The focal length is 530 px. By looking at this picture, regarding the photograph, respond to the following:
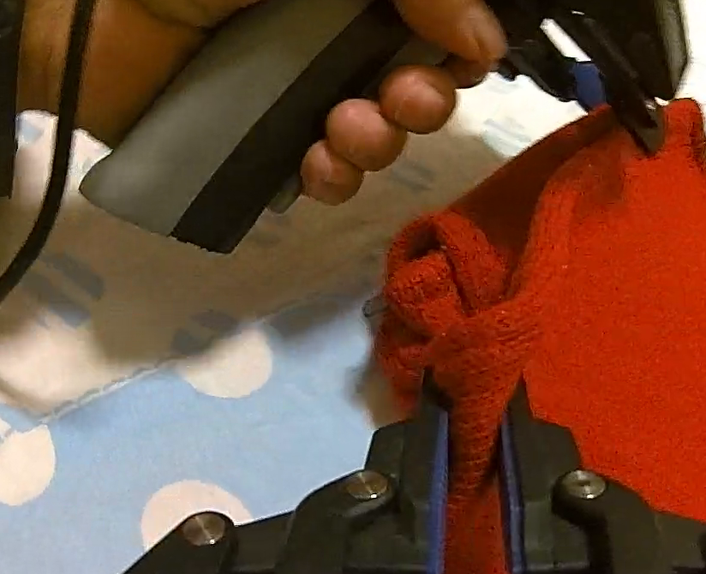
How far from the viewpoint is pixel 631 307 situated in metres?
0.17

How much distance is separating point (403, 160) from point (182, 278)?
0.11 metres

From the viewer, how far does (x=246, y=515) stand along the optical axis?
126mm

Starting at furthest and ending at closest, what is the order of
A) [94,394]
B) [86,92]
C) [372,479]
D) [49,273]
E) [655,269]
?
[655,269] → [49,273] → [94,394] → [86,92] → [372,479]

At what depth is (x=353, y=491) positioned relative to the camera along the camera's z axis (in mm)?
76

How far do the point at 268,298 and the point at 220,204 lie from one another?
0.05 metres

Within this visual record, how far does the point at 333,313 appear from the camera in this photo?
0.17 meters

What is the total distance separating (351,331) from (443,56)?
8.6 cm

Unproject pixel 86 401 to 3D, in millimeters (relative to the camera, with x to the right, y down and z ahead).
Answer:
(-77, 33, 134)

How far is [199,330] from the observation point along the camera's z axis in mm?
156

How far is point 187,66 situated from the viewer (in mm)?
120

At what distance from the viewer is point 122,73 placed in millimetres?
114

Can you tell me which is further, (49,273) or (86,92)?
(49,273)

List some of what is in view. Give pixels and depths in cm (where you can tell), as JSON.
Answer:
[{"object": "sweater", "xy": [702, 385], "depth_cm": 16.2}, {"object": "black cable", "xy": [70, 101]}]

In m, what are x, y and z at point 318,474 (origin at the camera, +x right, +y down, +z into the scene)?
(-0.011, 0.050, 0.135)

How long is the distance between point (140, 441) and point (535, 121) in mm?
244

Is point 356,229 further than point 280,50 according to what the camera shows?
Yes

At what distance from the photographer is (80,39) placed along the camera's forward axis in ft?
0.31
